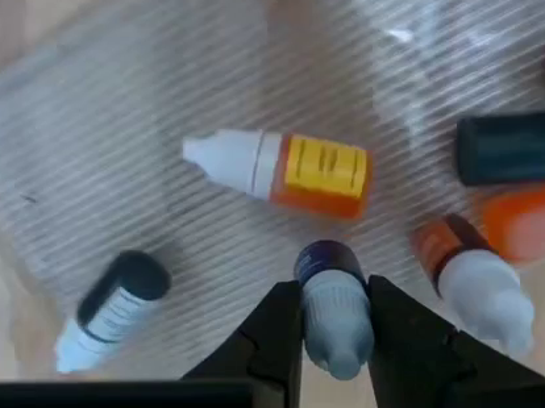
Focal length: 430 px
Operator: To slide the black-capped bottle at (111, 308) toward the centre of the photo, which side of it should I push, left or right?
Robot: left
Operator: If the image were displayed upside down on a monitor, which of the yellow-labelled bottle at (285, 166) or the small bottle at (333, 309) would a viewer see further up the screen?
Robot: the small bottle
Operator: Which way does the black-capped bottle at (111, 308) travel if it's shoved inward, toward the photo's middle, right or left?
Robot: right
